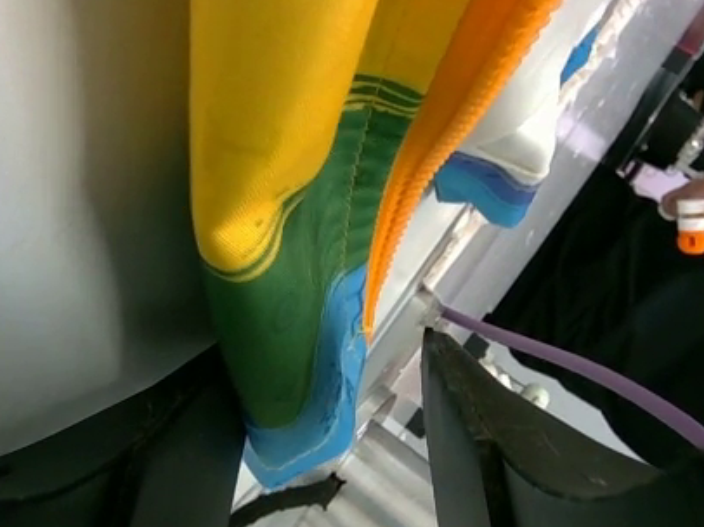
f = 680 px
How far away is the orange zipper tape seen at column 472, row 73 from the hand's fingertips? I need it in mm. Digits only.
74

